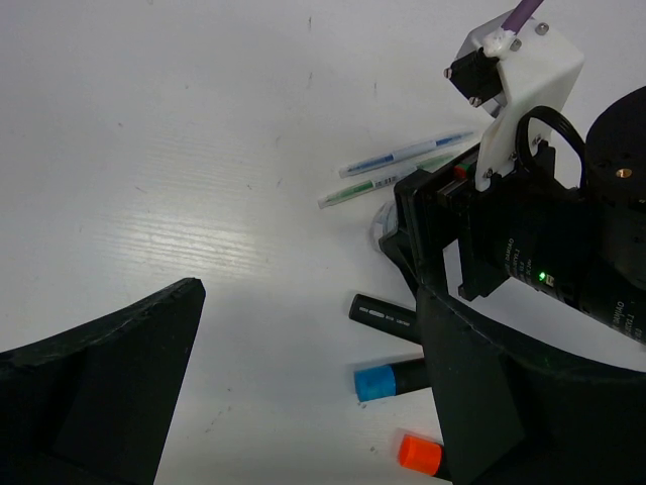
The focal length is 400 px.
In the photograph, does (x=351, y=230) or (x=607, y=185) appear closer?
(x=607, y=185)

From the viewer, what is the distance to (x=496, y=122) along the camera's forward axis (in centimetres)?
18.5

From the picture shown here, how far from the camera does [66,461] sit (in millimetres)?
75

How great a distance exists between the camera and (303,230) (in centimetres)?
35.7

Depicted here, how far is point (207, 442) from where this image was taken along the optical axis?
1.068 ft

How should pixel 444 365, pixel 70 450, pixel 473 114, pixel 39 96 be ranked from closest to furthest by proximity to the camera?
pixel 70 450 < pixel 444 365 < pixel 39 96 < pixel 473 114

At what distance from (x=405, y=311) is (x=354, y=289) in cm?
4.9

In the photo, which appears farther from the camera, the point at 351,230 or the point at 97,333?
the point at 351,230

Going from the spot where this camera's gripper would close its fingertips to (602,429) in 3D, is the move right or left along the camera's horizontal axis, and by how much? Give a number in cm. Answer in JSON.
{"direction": "right", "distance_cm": 4.5}

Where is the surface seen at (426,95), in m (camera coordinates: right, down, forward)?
(0.103, -0.150, 0.394)

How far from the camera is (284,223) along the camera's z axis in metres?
0.353

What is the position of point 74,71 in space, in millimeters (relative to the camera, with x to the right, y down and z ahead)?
(-207, -146, 327)

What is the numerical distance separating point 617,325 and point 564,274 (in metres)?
0.030

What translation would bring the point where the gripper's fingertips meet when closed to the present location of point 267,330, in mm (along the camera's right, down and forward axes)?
(-41, 56, 194)

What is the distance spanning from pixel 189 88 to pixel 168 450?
0.305 meters

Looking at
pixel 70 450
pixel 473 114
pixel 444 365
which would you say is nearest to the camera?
pixel 70 450

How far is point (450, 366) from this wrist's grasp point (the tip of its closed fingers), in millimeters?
60

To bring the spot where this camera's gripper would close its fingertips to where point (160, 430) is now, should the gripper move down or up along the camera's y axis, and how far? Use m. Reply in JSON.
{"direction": "down", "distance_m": 0.038}

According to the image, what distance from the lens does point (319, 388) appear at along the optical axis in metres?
0.348

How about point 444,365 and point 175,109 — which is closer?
point 444,365

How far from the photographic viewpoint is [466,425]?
3.82 inches

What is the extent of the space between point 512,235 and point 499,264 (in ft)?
0.072

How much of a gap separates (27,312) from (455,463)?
33.3 cm

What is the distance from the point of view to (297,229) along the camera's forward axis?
35.5 centimetres

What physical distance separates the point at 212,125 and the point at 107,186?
10.1 cm

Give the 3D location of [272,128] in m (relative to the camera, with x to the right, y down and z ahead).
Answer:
(-0.046, -0.106, 0.358)

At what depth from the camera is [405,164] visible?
1.256 ft
